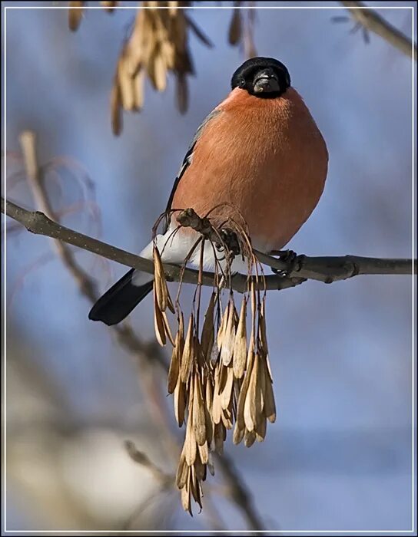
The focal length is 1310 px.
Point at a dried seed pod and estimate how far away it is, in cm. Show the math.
Location: (245, 386)
Edge pixels: (239, 427), (252, 335)
Size in pixels = sqrt((252 - 239)^2 + (427 - 335)^2) = 93 px
Actual size: about 3.6 cm
Depth = focal length * actual size / size in pixels = 1310 * 3.6 / 93 = 50.7 cm
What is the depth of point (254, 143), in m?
0.647
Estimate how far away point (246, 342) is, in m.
0.512
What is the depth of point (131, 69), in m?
0.664
